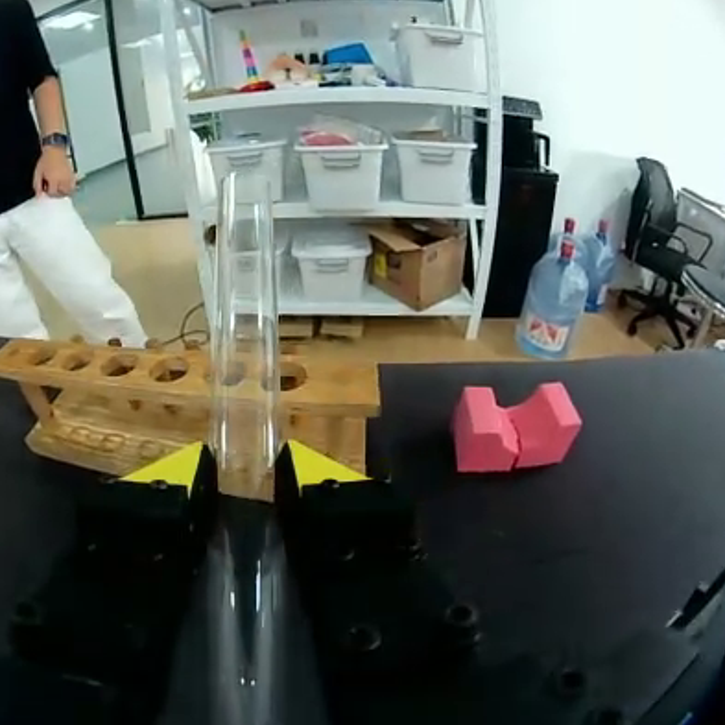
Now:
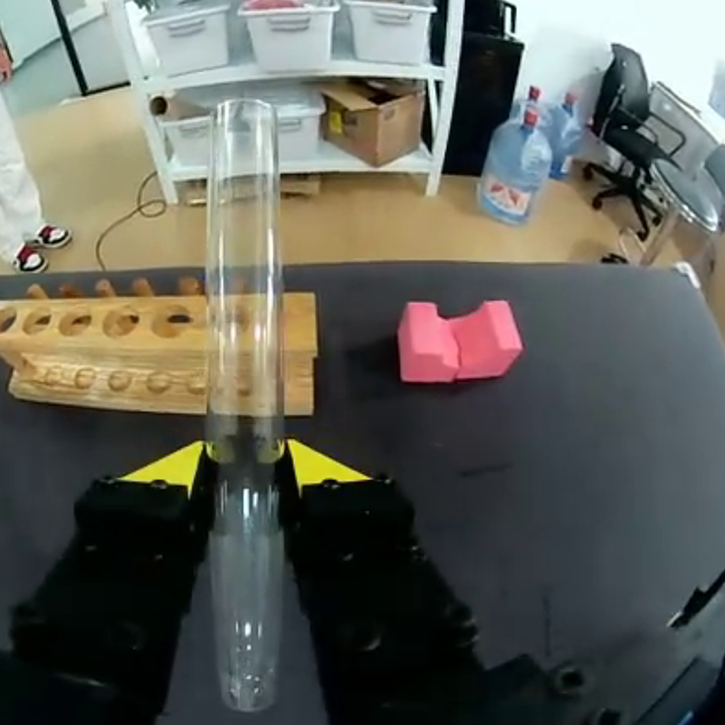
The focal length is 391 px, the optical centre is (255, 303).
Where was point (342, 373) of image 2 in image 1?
[394, 464]
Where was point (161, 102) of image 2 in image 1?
[214, 231]
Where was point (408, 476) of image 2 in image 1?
[465, 562]
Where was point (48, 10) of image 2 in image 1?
[116, 127]
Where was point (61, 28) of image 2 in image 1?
[126, 148]
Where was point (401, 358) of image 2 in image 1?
[456, 449]
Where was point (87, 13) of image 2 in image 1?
[152, 140]
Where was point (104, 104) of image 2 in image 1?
[159, 230]
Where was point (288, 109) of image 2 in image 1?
[336, 250]
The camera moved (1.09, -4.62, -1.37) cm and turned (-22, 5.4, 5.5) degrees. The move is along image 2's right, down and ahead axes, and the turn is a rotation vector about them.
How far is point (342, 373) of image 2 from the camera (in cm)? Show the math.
Same point in image 1: (394, 464)
Lens distortion: too large to triangulate
Estimated depth: about 26.5 cm
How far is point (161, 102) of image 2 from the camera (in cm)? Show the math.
Same point in image 1: (214, 231)
Lens distortion: too large to triangulate
Estimated depth: about 125.7 cm
